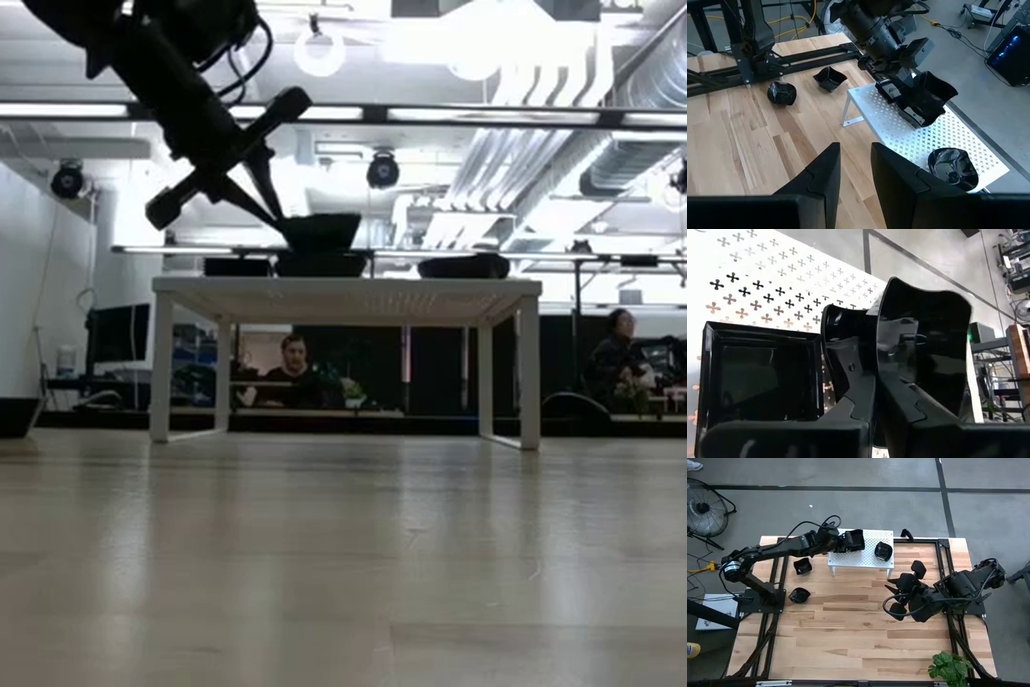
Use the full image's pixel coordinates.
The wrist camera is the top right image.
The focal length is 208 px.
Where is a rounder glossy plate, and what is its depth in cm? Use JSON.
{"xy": [953, 167], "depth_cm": 38.3}
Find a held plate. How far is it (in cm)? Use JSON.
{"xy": [925, 95], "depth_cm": 45.2}
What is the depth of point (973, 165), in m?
0.420
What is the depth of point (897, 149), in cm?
41.8
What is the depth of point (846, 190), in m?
0.491
